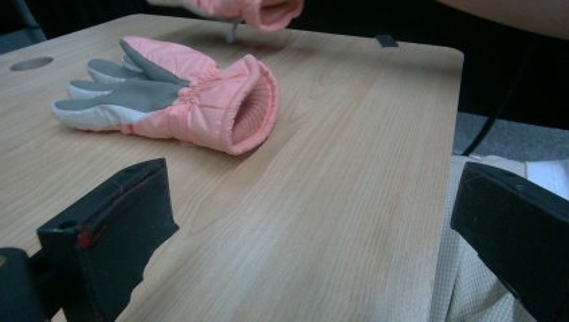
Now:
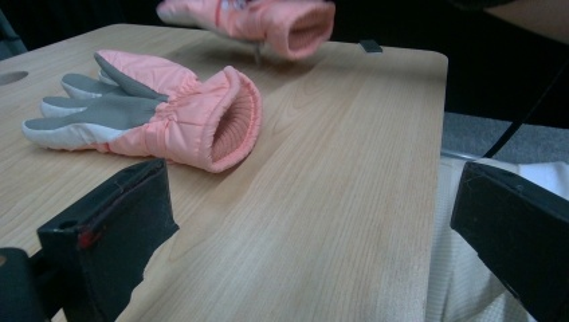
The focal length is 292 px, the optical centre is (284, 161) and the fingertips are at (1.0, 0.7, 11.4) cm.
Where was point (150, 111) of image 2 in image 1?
[173, 95]
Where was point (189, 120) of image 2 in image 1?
[211, 103]
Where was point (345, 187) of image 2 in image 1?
[358, 173]
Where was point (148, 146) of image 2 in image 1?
[170, 128]
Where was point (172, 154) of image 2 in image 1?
[193, 137]
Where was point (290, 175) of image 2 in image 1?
[305, 160]
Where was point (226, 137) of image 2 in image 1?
[244, 122]
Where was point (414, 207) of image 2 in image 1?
[425, 194]
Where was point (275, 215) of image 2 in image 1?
[291, 196]
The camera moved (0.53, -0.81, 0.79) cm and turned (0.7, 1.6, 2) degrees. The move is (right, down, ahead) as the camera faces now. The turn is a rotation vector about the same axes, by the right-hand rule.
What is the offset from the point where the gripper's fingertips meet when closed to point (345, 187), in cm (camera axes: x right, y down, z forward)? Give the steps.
Match in image 1: (358, 173)
Lens distortion: small
Corrected for the turn = (358, 173) rotated by (-0.7, -1.6, -2) degrees = (350, 174)
Parallax in y = 174 − 187 = -13 px
Pixels from centre = 174 − 161 = 13 px
Depth = (focal length × move down − pixels from centre × move ahead) ÷ parallax = (292 × (-0.81) − 13 × 0.79) ÷ (-13) = (-236.52 − 10.27) ÷ (-13) = -246.79 ÷ (-13) = 19.0 cm
Right of the camera = (x − centre x) × depth ÷ focal length = (345 − 284) × 19.0 ÷ 292 = 4.0 cm
Down from the camera = (y − centre y) × depth ÷ focal length = (187 − 161) × 19.0 ÷ 292 = 1.7 cm
Offset = (right, down, depth) − fingertips = (4.0, 1.7, 19.0) − (1.0, 0.7, 11.4) = (3.0, 1.0, 7.6) cm
Between the fingers? no
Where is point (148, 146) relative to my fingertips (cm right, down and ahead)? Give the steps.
Match in image 1: (170, 128)
Lens distortion: small
Corrected for the turn = (170, 128) rotated by (-0.7, -1.6, -2) degrees = (160, 135)
Parallax in x = 160 − 148 = 12 px
Pixels from centre = 160 − 284 = -124 px
Depth = (focal length × move right − pixels from centre × move ahead) ÷ parallax = (292 × 0.53 − (-124) × 0.79) ÷ 12 = (154.76 − (-97.96)) ÷ 12 = 252.72 ÷ 12 = 21.1 cm
Right of the camera = (x − centre x) × depth ÷ focal length = (148 − 284) × 21.1 ÷ 292 = -9.8 cm
Down from the camera = (y − centre y) × depth ÷ focal length = (146 − 161) × 21.1 ÷ 292 = -1.1 cm
Offset = (right, down, depth) − fingertips = (-9.8, -1.1, 21.1) − (1.0, 0.7, 11.4) = (-10.8, -1.8, 9.7) cm
Between the fingers? no
